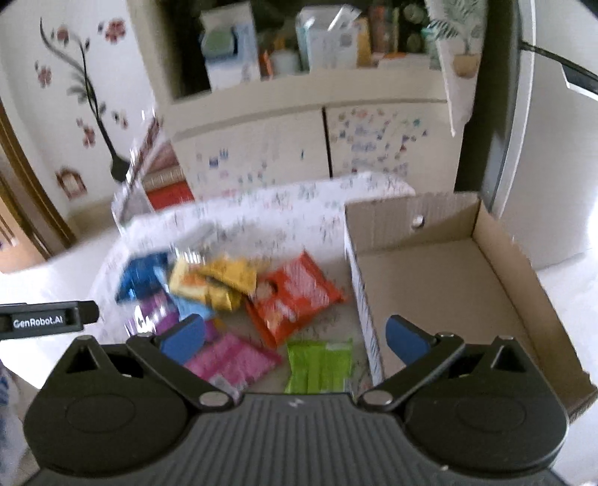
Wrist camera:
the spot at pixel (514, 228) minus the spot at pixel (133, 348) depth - 0.385m.
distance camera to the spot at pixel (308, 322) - 0.301m.
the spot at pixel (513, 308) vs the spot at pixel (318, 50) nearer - The spot at pixel (513, 308).
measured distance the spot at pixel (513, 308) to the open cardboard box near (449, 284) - 0.092m.
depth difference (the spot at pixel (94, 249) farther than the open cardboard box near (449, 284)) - 0.684m.
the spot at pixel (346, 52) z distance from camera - 0.333m.
